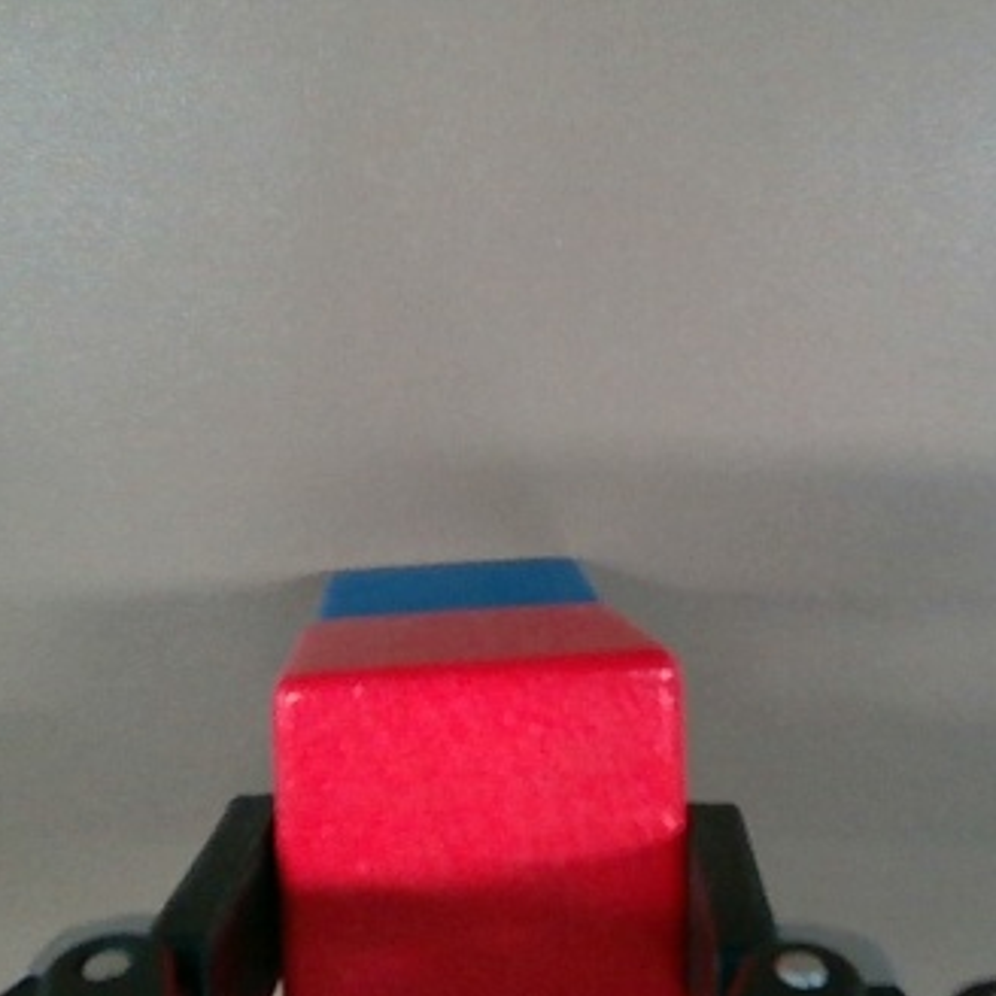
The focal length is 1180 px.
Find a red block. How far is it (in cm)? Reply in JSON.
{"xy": [481, 766], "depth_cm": 14.4}
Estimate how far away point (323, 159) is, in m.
0.226
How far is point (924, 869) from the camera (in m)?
0.257
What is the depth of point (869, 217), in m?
0.239
